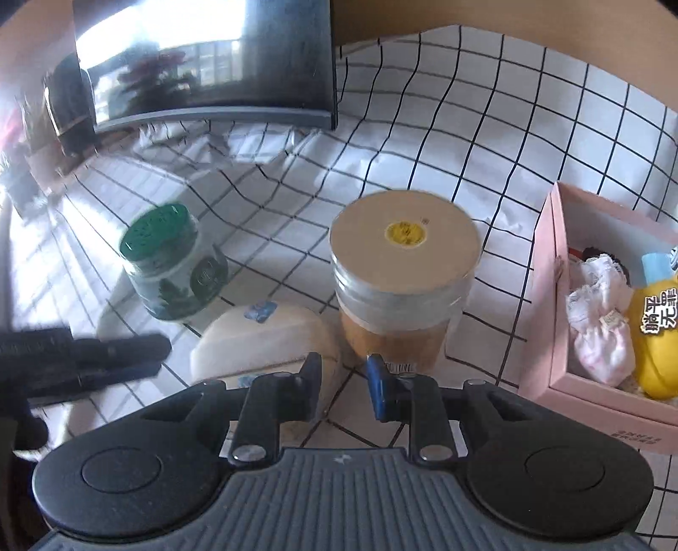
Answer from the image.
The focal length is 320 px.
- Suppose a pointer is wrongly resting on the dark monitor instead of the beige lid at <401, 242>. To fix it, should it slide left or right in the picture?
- right
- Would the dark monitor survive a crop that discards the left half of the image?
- no
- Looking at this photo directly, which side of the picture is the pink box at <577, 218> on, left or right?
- right
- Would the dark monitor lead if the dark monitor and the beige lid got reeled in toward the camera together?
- no
